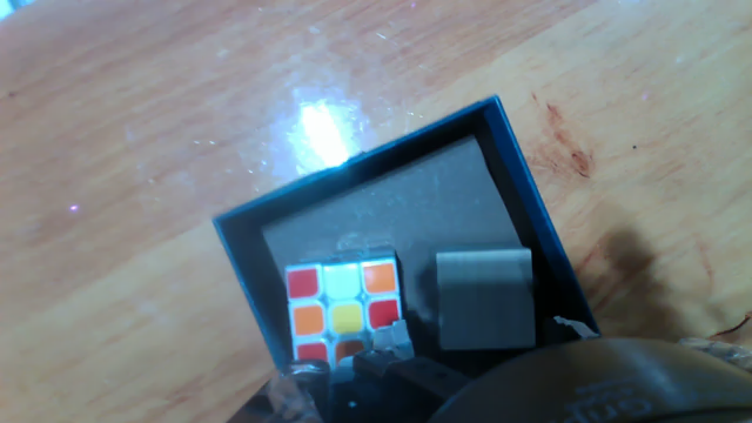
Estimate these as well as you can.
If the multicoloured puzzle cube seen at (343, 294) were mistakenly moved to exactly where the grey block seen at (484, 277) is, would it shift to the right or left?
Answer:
Right.
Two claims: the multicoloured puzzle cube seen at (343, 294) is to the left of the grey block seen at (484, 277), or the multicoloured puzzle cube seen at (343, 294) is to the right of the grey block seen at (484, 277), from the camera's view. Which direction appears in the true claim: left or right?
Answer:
Left.
